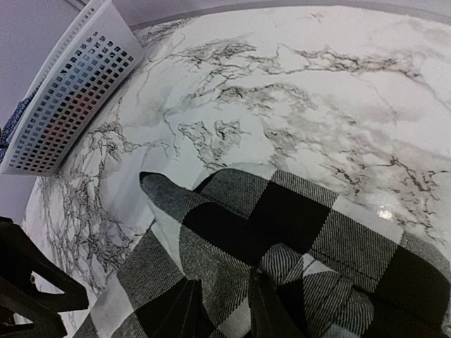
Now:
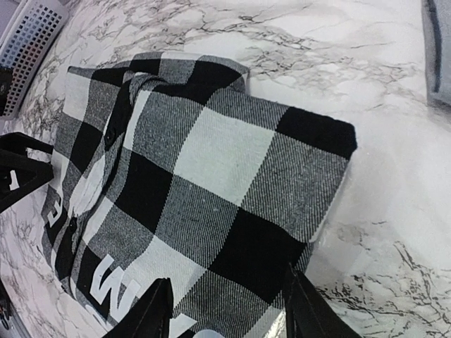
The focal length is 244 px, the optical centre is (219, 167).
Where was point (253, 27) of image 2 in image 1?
out of view
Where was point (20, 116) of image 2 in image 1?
[60, 179]
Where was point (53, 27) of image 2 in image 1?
[119, 71]
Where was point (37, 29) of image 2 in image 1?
[94, 72]
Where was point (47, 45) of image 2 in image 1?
[108, 94]
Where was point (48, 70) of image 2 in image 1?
[103, 140]
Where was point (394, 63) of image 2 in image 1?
out of view
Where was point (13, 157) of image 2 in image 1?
moved
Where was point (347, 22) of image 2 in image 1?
out of view
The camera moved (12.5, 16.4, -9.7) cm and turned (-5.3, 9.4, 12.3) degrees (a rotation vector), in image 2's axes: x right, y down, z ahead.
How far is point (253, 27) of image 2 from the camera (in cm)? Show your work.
Match in image 1: out of view, so can't triangulate
Depth by eye ≈ 16.8 cm
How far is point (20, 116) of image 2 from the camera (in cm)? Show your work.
Match in image 1: (60, 179)
Lens distortion: too large to triangulate
Depth by eye ≈ 40.2 cm
